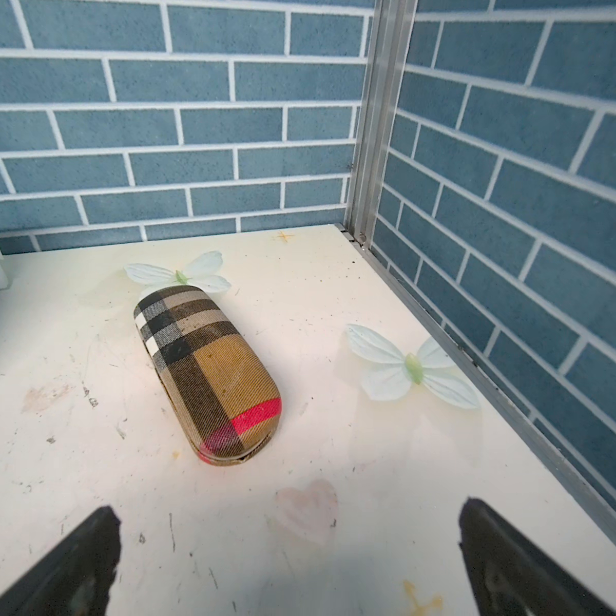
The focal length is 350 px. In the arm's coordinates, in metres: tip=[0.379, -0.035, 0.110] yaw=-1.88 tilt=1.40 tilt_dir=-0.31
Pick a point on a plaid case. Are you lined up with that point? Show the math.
Plaid case: pixel (206, 368)
Going straight down, the gripper lands: below the picture
Offset right in the picture ≈ -0.049 m
Offset up in the picture ≈ 0.119 m
Picture right, in the arm's axes = (cos(yaw), sin(yaw)) = (cos(-1.88), sin(-1.88)) = (-0.304, -0.953)
Picture up, in the arm's axes = (-sin(yaw), cos(yaw)) = (0.953, -0.304)
Move = offset right × picture right + offset up × picture up = -0.049 × (-0.304, -0.953) + 0.119 × (0.953, -0.304) = (0.128, 0.011) m
Goal = tip + move = (0.379, -0.035) + (0.128, 0.011) = (0.507, -0.024) m
Distance to move = √(0.128² + 0.011²) = 0.128 m
Lined up (within 0.02 m)? 0.128 ≥ 0.02, so no
